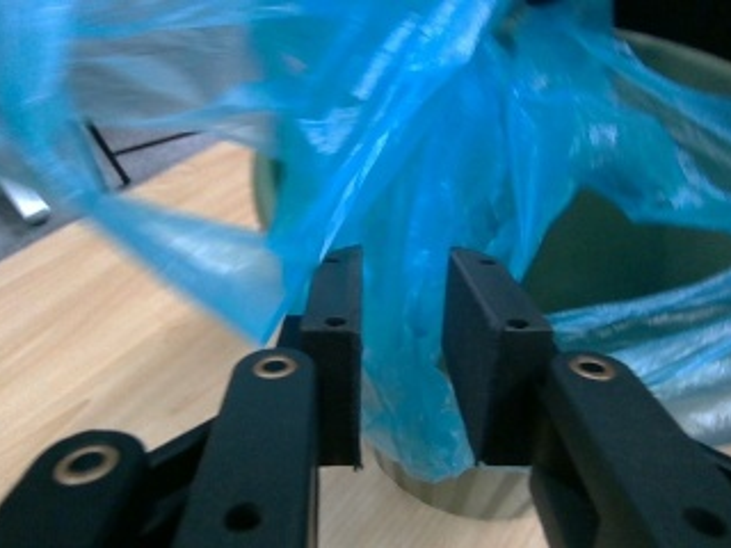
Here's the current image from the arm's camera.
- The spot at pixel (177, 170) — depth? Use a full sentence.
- From where the picture was taken, the spot at pixel (177, 170) is about 528 mm away.
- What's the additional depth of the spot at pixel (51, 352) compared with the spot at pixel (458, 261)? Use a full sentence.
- The spot at pixel (51, 352) is more remote from the camera than the spot at pixel (458, 261) by 270 mm.
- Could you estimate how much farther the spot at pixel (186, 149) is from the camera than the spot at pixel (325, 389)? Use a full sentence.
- Relative to the spot at pixel (325, 389), the spot at pixel (186, 149) is further back by 1567 mm.
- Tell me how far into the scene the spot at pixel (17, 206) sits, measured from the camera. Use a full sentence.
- The camera sees the spot at pixel (17, 206) at a depth of 1462 mm.
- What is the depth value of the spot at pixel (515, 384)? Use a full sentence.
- The spot at pixel (515, 384) appears at a camera distance of 78 mm.
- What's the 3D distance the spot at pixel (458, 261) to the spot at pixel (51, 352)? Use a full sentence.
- As the crow flies, the spot at pixel (458, 261) to the spot at pixel (51, 352) is 380 mm.
